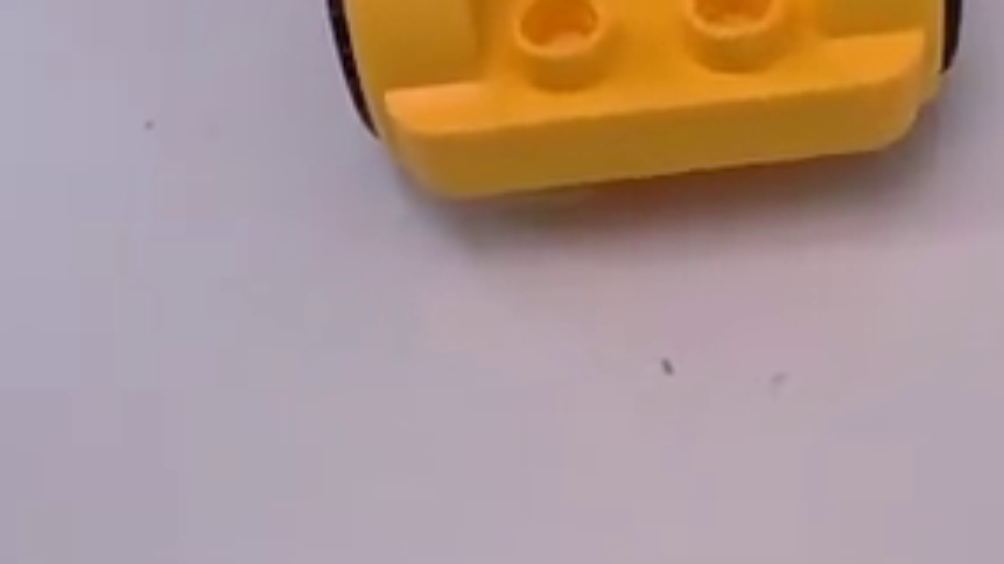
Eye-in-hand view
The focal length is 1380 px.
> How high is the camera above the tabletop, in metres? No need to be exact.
About 0.11 m.
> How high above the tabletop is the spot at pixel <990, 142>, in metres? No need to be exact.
About 0.00 m.
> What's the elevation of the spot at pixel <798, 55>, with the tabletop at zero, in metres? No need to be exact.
About 0.02 m.
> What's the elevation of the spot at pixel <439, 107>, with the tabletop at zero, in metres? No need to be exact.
About 0.02 m.
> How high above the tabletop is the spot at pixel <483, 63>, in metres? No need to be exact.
About 0.02 m.
